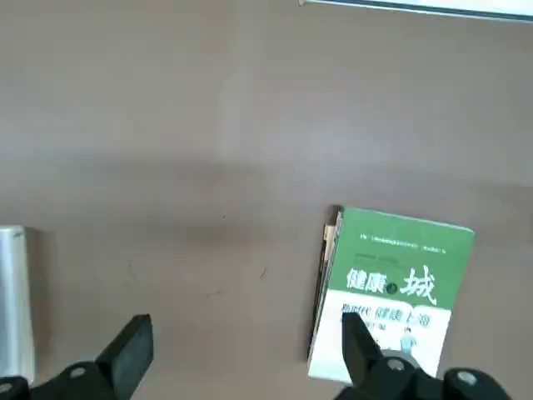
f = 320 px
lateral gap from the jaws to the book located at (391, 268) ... Right: 17.1 cm
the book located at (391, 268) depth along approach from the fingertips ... 26.1 cm
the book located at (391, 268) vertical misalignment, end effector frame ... Down: 6.4 cm
